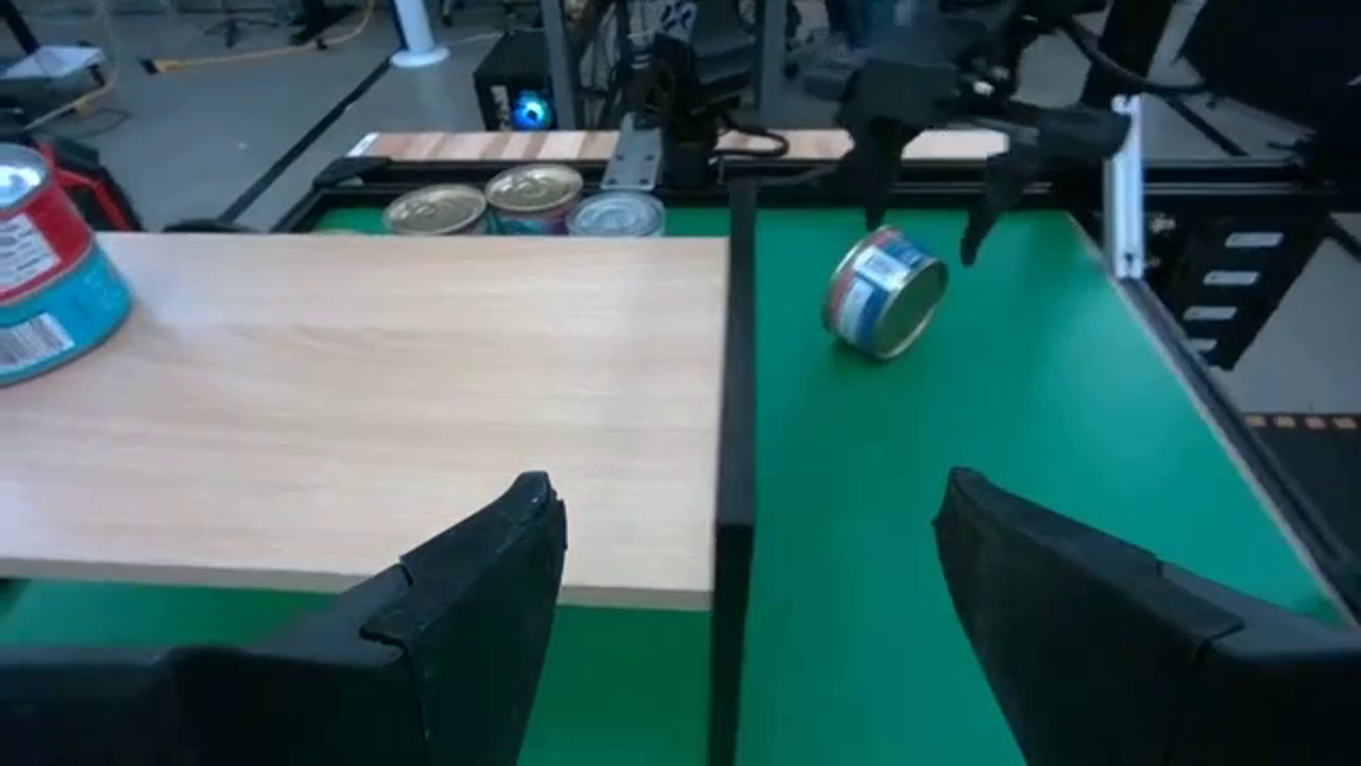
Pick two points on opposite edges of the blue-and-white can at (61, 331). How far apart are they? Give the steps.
Real size ≈ 2.7 cm
Edge pixels: (36, 293), (76, 355)
Size in the image = √((76 - 36)² + (355 - 293)²) = 74 px
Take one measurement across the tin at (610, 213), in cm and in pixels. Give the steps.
Real size ≈ 8.0 cm
Edge pixels: (570, 213), (664, 213)
Size in the image = 664 - 570 = 94 px
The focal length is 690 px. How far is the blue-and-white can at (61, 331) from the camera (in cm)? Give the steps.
Distance from the camera = focal length · real size / size in the image = 690 · 2.7 / 74 = 25.2 cm
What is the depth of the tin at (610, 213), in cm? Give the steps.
Distance from the camera = focal length · real size / size in the image = 690 · 8.0 / 94 = 58.7 cm
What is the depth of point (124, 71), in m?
3.42
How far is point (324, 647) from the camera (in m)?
0.06
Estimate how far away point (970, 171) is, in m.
0.66
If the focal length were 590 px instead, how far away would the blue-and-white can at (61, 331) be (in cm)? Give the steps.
Distance from the camera = focal length · real size / size in the image = 590 · 2.7 / 74 = 21.5 cm
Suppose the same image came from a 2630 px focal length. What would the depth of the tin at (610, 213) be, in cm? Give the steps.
Distance from the camera = focal length · real size / size in the image = 2630 · 8.0 / 94 = 223.8 cm
